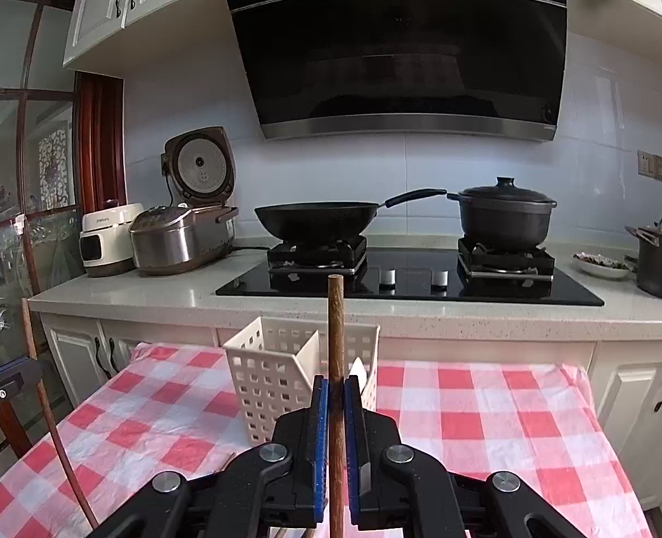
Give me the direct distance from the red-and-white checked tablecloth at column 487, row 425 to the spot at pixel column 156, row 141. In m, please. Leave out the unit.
1.430

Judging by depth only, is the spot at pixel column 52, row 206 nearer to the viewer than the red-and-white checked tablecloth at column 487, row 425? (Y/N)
N

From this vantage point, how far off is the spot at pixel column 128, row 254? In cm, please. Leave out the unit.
97.8

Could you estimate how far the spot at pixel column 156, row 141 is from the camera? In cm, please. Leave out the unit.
119.4

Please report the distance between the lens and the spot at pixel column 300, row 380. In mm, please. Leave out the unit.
313

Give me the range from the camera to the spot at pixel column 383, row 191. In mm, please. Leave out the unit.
1066

